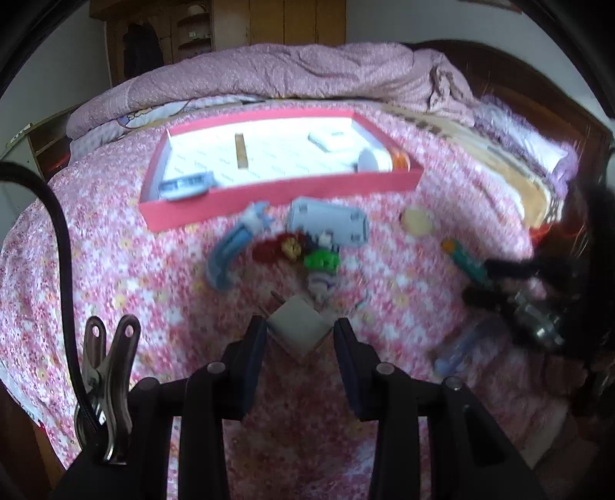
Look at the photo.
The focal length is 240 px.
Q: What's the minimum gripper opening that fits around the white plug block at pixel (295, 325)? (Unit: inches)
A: About 1.2 inches across.
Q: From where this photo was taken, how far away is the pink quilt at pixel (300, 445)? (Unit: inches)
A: About 4.0 inches.
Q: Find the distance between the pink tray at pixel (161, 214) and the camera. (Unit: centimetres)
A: About 16.7 centimetres.
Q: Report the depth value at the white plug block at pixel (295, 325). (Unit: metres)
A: 0.124 metres or so.
